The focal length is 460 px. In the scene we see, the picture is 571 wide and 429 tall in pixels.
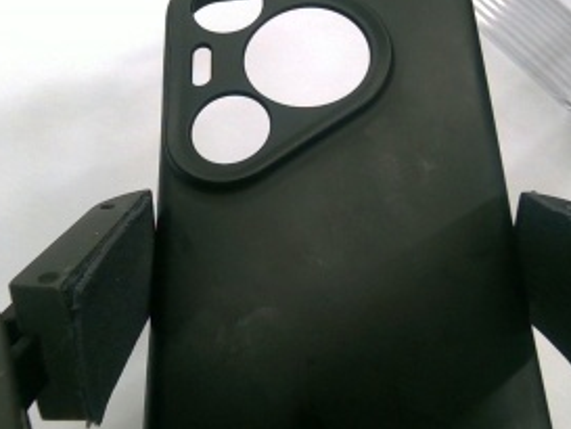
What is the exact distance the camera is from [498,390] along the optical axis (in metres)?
0.079

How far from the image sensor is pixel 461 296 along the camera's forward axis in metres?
0.083

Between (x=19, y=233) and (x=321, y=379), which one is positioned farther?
(x=19, y=233)

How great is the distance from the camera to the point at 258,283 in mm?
83

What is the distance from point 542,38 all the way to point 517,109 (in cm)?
7.9

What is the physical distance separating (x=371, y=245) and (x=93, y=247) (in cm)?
4.8

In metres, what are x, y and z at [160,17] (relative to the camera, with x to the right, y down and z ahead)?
(-0.064, -0.101, 0.232)

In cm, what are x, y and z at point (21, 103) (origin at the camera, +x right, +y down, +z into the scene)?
(-11.2, -4.7, 19.1)

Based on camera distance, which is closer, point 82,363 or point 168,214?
point 82,363

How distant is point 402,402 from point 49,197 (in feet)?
0.506

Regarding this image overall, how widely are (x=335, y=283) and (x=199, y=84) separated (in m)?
0.049

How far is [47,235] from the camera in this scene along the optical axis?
17.1 centimetres

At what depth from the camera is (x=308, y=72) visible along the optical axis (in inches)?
9.51

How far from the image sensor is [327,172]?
8.8cm

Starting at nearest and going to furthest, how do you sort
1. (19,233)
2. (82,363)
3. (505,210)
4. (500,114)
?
1. (82,363)
2. (505,210)
3. (19,233)
4. (500,114)

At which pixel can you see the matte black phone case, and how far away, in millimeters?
[335, 220], 85 millimeters

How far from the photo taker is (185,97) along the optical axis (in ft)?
0.301

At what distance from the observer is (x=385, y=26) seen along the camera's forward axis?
9.9cm
